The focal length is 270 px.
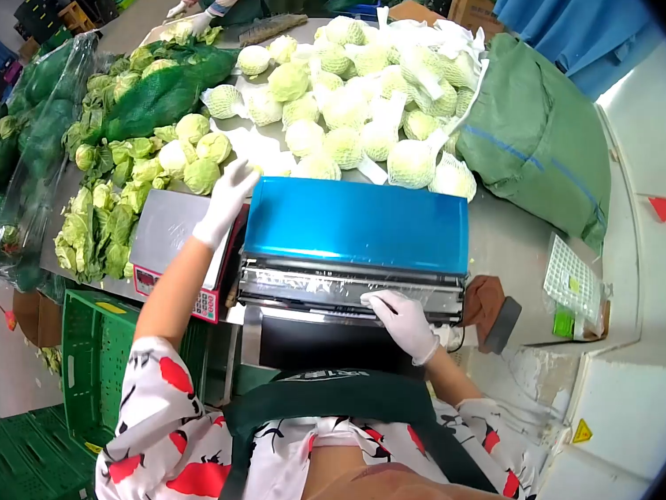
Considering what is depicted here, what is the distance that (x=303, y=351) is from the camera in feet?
1.948

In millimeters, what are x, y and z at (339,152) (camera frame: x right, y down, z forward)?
(19, -252, 675)

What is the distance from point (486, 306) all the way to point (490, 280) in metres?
0.074

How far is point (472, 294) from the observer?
68.6 cm

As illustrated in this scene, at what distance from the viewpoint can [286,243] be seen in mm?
563

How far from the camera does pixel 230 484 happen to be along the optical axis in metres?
0.152

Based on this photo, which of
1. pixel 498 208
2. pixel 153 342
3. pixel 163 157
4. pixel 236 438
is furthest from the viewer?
pixel 498 208

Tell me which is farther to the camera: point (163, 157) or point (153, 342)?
point (163, 157)

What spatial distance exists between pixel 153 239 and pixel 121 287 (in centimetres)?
28.7

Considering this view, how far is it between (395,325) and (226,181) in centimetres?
36.4

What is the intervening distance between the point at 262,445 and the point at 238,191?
374 mm

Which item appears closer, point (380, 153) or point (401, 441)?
point (401, 441)

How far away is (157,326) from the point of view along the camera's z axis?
32.2 cm

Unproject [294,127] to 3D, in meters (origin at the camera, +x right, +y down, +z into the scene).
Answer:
(-0.101, -0.344, 0.701)

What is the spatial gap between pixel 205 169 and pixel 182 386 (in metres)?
0.599

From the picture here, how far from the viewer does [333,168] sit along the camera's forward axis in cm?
67.0

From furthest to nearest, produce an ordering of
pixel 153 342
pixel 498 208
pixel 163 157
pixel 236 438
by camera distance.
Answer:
pixel 498 208
pixel 163 157
pixel 153 342
pixel 236 438

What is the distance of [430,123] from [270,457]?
806mm

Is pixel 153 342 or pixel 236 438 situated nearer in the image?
pixel 236 438

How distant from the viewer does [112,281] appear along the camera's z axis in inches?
27.26

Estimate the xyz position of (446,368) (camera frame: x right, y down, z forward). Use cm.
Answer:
(18.5, 18.5, 37.6)

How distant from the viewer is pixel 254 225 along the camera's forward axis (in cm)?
56.4

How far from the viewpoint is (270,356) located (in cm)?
59.0
